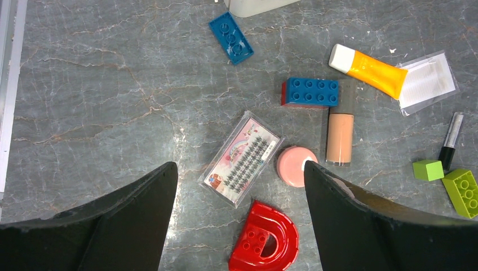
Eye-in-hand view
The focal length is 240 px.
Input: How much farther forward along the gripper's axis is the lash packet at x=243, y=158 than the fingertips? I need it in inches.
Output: About 4.3 in.
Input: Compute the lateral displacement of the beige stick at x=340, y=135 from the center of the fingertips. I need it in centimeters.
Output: Right: 13.2 cm.
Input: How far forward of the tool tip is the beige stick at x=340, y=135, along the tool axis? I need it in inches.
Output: About 4.9 in.
